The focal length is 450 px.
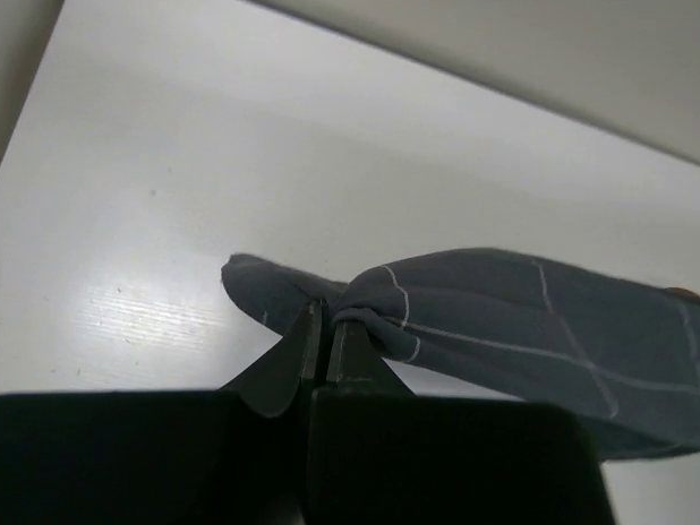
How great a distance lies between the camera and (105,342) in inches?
18.12

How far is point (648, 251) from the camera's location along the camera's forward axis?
0.666 m

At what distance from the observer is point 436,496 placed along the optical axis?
30 millimetres

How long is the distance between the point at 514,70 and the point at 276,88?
0.330 meters

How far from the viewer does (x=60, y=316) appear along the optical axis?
0.454 metres

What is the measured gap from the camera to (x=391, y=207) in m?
0.566

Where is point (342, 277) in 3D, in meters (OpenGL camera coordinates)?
(-0.009, -0.019, -0.537)

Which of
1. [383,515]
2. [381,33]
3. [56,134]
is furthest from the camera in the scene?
[381,33]

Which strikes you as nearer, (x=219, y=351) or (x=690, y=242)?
(x=219, y=351)

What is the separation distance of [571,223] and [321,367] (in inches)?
25.03

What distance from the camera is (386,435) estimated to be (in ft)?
0.107

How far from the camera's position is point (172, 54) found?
1.735 feet

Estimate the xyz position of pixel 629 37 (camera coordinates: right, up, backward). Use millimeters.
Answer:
(327, 263, -519)

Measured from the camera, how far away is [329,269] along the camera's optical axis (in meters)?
0.534

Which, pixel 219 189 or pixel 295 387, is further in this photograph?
pixel 219 189

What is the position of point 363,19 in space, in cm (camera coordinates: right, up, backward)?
(1.7, 32.0, -58.6)

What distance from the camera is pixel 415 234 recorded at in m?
0.569

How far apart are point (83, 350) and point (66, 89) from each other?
0.951 feet

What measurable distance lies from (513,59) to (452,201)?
21.0cm

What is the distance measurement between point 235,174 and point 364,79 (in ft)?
0.711

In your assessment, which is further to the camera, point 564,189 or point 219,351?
point 564,189

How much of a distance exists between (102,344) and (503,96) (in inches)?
23.91

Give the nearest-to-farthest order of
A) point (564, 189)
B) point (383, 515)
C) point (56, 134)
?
point (383, 515) → point (56, 134) → point (564, 189)
